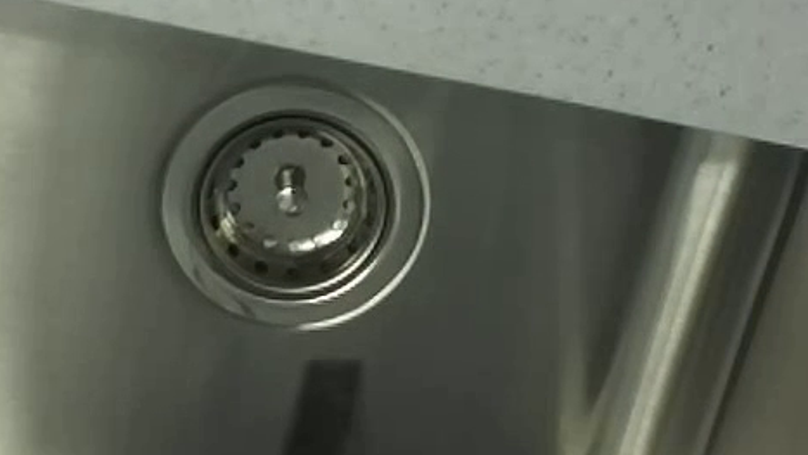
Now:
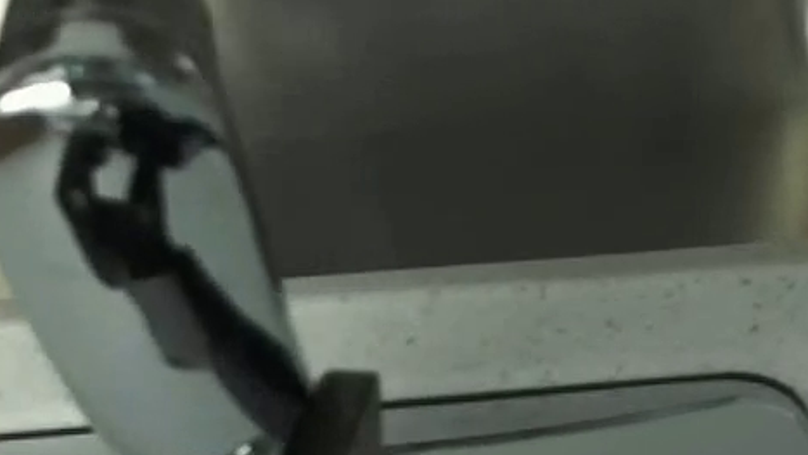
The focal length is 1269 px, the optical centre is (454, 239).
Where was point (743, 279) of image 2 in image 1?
out of view
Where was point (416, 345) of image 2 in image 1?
out of view
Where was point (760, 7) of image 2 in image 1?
out of view
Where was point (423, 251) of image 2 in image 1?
out of view
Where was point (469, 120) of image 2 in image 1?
out of view
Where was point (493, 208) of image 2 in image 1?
out of view
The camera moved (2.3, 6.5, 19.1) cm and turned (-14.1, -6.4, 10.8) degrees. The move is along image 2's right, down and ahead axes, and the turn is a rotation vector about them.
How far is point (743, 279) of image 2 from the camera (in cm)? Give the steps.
Match in image 1: out of view, so can't triangulate
Depth by eye: about 32.7 cm
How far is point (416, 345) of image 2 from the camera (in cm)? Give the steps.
Match in image 1: out of view, so can't triangulate
Depth by eye: about 32.4 cm
